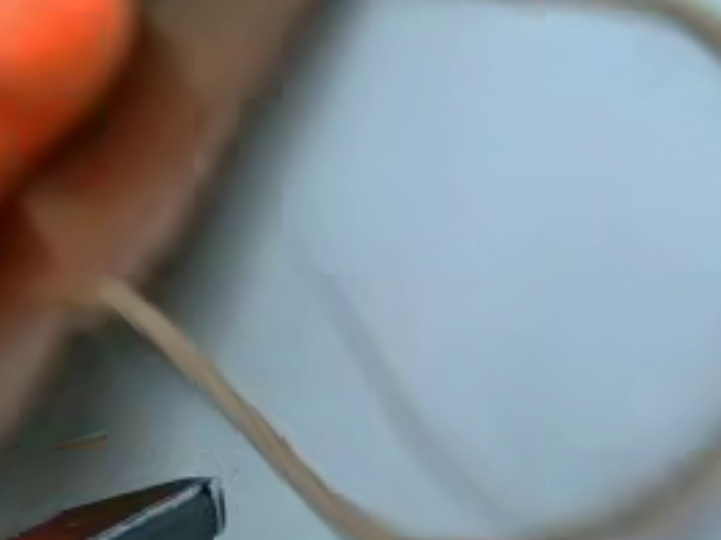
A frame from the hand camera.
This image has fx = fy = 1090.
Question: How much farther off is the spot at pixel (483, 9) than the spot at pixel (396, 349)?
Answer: ~2.2 centimetres

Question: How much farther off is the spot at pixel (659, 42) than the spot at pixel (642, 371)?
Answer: ~2.1 centimetres

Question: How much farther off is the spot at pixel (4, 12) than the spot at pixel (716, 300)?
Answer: ~4.0 centimetres

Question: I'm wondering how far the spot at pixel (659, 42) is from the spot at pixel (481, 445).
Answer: ~5.8 centimetres

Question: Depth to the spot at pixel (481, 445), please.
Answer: ~12.6 centimetres

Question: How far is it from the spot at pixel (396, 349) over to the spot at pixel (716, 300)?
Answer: ~4.1 centimetres

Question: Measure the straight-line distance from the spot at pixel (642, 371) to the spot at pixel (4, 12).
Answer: ~9.9 centimetres

